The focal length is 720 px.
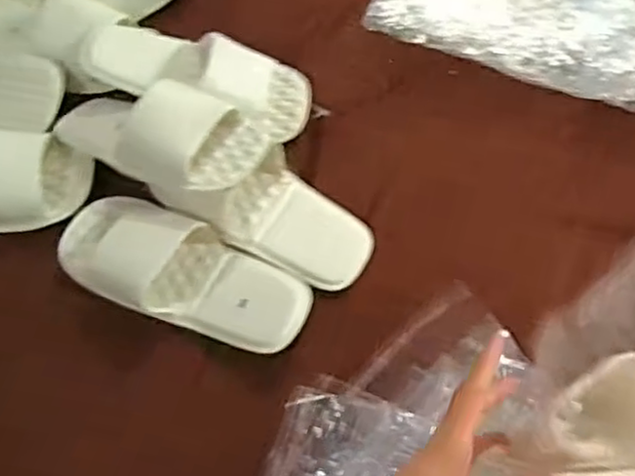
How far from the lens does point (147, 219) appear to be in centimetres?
64.4

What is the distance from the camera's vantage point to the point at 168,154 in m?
0.629

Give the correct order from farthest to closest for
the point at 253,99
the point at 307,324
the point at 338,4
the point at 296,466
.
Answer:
the point at 338,4, the point at 253,99, the point at 307,324, the point at 296,466

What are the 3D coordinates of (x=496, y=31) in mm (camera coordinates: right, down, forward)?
(181, -211, 760)

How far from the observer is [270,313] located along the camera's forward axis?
2.023ft

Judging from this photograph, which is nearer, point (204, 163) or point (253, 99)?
point (204, 163)

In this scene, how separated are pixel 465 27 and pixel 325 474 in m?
0.473

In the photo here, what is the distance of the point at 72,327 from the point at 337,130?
327mm

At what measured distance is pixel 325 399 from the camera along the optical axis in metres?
0.609

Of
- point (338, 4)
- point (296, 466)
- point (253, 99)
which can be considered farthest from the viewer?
point (338, 4)

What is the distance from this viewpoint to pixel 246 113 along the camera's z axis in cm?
69.7

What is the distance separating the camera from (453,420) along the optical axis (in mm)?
427

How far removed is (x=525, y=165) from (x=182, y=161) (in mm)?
340

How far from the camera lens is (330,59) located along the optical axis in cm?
77.5

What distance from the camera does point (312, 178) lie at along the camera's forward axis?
2.308 ft

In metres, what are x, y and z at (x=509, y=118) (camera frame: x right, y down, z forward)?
(0.192, -0.120, 0.745)

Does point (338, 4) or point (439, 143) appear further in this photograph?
point (338, 4)

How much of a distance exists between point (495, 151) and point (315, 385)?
11.82 inches

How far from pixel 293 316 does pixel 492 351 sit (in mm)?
216

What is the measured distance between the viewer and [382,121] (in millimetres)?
739

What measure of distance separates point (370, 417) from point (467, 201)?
9.60 inches

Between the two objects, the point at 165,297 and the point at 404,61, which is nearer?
the point at 165,297

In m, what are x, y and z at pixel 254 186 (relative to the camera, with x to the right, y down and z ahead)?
(-0.062, -0.049, 0.696)
